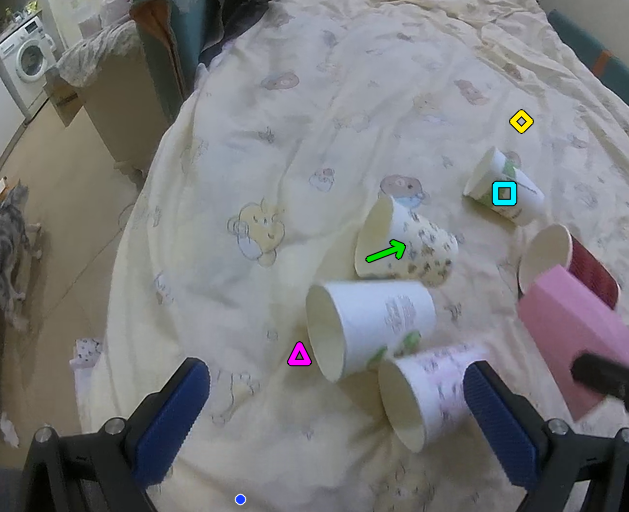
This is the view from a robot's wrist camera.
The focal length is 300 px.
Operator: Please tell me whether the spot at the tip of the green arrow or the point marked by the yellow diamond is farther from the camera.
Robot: the point marked by the yellow diamond
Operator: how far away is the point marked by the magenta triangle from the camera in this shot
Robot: 0.232 metres
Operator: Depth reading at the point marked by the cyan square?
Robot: 0.273 metres
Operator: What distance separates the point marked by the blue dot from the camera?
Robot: 0.144 metres
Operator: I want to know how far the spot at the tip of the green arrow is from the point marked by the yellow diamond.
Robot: 0.403 metres
